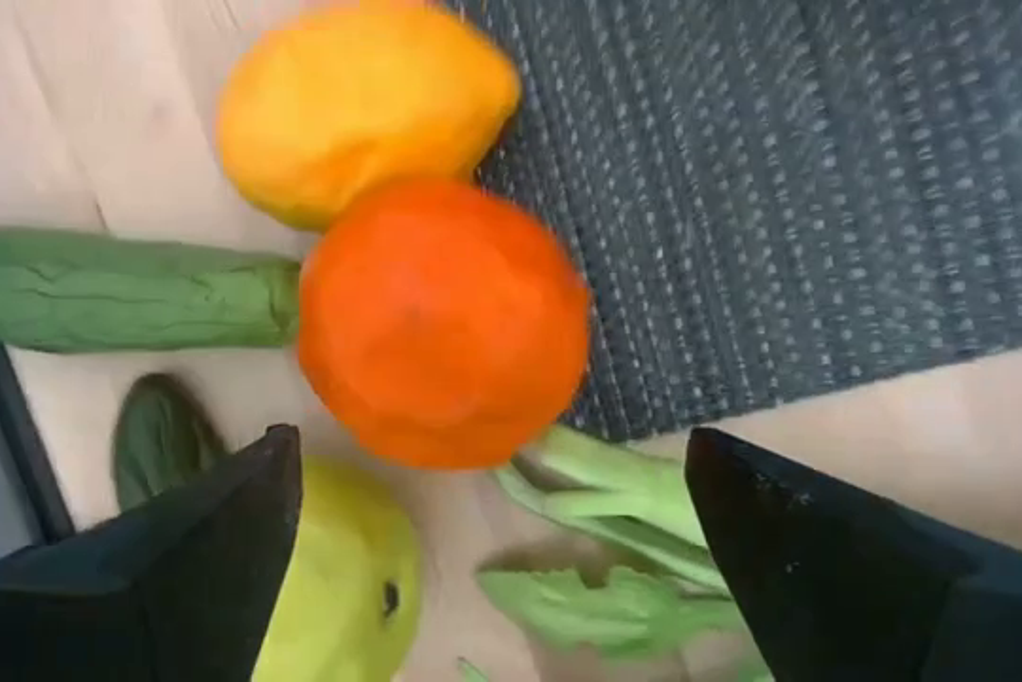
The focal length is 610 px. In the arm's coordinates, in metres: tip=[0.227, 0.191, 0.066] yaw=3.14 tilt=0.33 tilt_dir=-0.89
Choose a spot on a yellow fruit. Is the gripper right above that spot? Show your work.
Yellow fruit: pixel (368, 101)
Spot straight below the gripper: (520, 417)
Gap right in the image ≈ -0.037 m
Gap up in the image ≈ 0.071 m
Image right, in the arm's axes = (cos(yaw), sin(yaw)) = (cos(3.14), sin(3.14)) = (-1.000, 0.002)
Image up, in the arm's axes = (-sin(yaw), cos(yaw)) = (-0.002, -1.000)
Move = gap right × image right + gap up × image up = -0.037 × (-1.000, 0.002) + 0.071 × (-0.002, -1.000) = (0.037, -0.071) m
Target = tip + move = (0.227, 0.191) + (0.037, -0.071) = (0.264, 0.120) m
Distance to move = √(0.037² + (-0.071)²) = 0.080 m
Lined up (within 0.02 m)? 0.080 ≥ 0.02, so no
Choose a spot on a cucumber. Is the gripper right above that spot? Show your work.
Cucumber: pixel (40, 290)
Spot straight below the gripper: (520, 417)
Gap right in the image ≈ -0.145 m
Gap up in the image ≈ 0.026 m
Image right, in the arm's axes = (cos(yaw), sin(yaw)) = (cos(3.14), sin(3.14)) = (-1.000, 0.002)
Image up, in the arm's axes = (-sin(yaw), cos(yaw)) = (-0.002, -1.000)
Move = gap right × image right + gap up × image up = -0.145 × (-1.000, 0.002) + 0.026 × (-0.002, -1.000) = (0.145, -0.026) m
Target = tip + move = (0.227, 0.191) + (0.145, -0.026) = (0.372, 0.165) m
Distance to move = √(0.145² + (-0.026)²) = 0.147 m
Lined up (within 0.02 m)? 0.147 ≥ 0.02, so no
